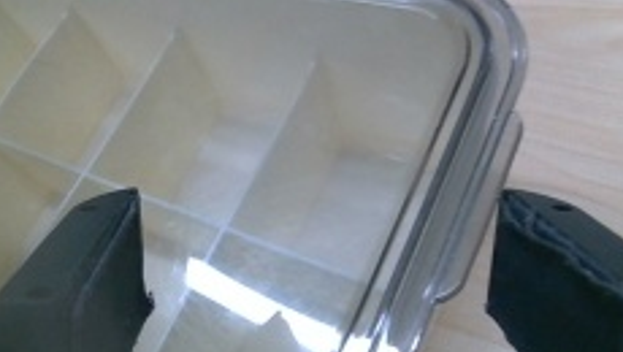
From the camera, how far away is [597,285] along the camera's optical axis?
0.08 metres

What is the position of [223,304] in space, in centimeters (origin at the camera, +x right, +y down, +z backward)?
(-2.7, 3.8, -17.3)

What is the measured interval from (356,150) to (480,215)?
10.3 centimetres

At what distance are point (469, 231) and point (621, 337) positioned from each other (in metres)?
0.04

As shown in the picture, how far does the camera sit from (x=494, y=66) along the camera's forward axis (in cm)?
13.1

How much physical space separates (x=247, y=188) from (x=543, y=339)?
0.10m

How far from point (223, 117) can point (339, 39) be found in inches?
3.28

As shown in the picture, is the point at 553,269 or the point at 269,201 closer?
the point at 553,269

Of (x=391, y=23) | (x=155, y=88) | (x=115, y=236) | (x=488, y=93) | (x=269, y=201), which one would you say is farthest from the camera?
(x=155, y=88)

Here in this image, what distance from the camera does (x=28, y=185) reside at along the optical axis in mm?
235

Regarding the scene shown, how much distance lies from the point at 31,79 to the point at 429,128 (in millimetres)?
168

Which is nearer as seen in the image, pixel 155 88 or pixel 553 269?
pixel 553 269

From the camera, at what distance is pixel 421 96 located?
6.91 inches

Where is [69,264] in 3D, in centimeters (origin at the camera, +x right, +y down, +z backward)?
(-3.1, 1.1, -7.3)

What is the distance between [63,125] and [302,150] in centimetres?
11.2

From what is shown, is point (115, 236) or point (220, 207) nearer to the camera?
point (115, 236)

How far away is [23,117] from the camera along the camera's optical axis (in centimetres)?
22.4

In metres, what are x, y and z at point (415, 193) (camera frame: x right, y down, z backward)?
(0.021, 0.004, -0.120)

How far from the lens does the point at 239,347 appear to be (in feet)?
0.63

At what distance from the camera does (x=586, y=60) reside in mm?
223

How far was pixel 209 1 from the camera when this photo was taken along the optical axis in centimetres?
18.8

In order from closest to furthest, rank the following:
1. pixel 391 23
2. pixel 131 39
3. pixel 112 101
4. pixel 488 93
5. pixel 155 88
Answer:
pixel 488 93
pixel 391 23
pixel 155 88
pixel 131 39
pixel 112 101

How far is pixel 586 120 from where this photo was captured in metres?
0.21
